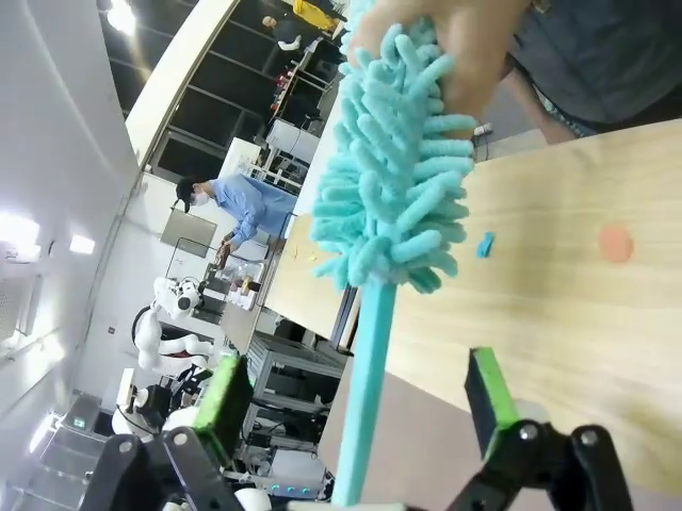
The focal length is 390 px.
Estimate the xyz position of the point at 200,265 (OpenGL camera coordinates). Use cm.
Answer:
(-230.7, -5.4, -607.9)

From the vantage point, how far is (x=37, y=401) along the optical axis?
337.2 cm

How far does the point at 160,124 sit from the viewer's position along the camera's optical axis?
479.7 cm

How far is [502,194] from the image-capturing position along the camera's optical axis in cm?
27.3

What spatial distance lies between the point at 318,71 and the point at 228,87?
1.368m

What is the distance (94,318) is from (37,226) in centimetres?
361.8

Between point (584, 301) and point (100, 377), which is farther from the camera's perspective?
point (100, 377)

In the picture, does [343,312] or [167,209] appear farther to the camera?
[167,209]

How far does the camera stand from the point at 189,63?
4626 millimetres

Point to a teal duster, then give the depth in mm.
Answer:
(396, 192), 154 mm

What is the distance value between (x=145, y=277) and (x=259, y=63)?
384.0 cm

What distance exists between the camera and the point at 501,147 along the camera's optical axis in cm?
190.8

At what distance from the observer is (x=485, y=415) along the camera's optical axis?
0.108 metres

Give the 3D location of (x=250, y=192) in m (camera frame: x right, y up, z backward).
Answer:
(-0.632, 0.494, -2.634)

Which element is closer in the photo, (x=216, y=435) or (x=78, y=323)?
(x=216, y=435)

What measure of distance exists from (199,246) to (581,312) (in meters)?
6.404

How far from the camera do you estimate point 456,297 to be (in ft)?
0.943

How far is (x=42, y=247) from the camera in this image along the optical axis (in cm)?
284.6
